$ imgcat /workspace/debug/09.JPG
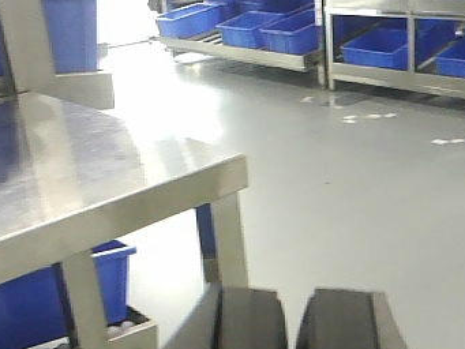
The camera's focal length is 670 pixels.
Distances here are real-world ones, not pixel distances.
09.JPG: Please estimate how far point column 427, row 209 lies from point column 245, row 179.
5.0ft

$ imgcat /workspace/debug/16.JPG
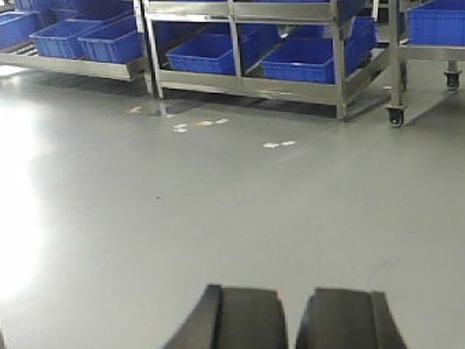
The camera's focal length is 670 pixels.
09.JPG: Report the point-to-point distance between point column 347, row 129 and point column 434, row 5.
2.2ft

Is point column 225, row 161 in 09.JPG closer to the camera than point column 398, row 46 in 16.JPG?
yes

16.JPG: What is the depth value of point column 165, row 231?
7.3ft

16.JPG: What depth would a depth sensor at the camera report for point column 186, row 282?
6.2ft

